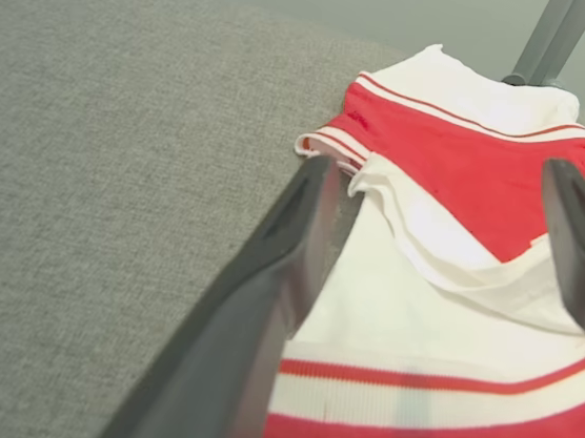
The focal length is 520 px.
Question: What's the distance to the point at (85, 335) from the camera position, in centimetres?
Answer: Estimated at 17.3 centimetres.

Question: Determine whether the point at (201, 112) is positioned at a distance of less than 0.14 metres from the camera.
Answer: No

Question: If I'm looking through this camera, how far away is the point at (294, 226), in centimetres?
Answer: Maybe 8.9 centimetres.

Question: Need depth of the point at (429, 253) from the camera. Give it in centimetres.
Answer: The camera is 18.1 centimetres from the point at (429, 253).

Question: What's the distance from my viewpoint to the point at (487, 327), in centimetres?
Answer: Estimated at 17.5 centimetres.

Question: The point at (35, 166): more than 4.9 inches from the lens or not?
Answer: Yes

